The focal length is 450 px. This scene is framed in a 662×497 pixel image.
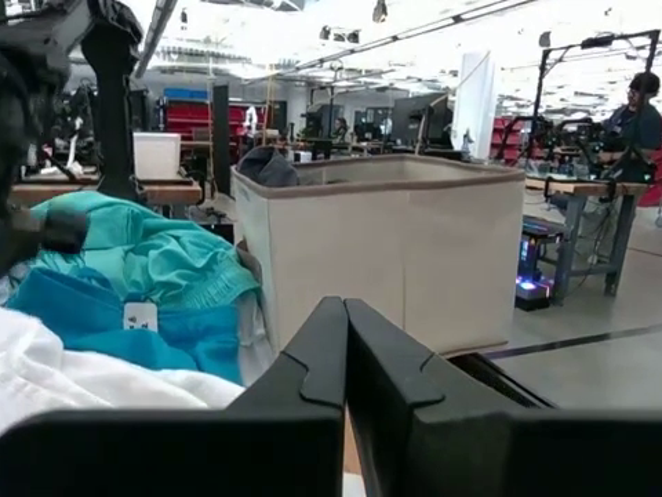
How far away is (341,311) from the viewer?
0.096 meters

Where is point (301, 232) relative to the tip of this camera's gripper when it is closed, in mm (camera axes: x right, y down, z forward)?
(-31, -34, 327)

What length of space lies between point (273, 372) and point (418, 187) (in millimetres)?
413

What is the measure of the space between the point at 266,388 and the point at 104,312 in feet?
1.325

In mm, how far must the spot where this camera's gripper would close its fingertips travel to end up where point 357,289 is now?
365

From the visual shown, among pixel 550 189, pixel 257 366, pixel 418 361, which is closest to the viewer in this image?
pixel 418 361

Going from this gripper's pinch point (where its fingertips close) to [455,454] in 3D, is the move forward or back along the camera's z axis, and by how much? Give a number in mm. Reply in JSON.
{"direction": "back", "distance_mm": 61}

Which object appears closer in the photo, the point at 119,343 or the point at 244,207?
the point at 119,343

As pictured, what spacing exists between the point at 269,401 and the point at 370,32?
243.38 inches

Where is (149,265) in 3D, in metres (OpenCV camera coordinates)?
(-0.197, 0.019, 0.469)

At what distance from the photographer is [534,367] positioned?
2.747 m

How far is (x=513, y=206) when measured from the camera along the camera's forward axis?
0.504 metres

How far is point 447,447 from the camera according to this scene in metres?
0.050

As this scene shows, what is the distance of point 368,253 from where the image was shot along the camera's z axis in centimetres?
46.6

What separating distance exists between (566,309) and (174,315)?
12.386 ft

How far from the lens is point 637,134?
11.929 ft

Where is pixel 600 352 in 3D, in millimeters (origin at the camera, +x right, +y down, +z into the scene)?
(1706, 662, 2980)

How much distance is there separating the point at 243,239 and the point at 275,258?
0.129 metres

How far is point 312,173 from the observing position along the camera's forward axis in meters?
0.689

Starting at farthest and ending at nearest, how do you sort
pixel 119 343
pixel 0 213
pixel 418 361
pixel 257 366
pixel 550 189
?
pixel 550 189, pixel 257 366, pixel 119 343, pixel 0 213, pixel 418 361

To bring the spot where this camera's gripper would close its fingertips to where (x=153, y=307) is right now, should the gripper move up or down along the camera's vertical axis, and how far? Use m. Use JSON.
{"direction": "down", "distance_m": 0.042}

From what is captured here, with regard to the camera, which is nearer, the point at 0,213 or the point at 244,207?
the point at 0,213

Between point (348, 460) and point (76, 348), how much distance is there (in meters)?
0.251

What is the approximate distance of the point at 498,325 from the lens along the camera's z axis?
21.86 inches

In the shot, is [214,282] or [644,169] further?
[644,169]

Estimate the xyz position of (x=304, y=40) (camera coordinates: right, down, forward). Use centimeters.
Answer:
(-34.8, -261.4, 559.3)

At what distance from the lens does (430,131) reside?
456.9 centimetres
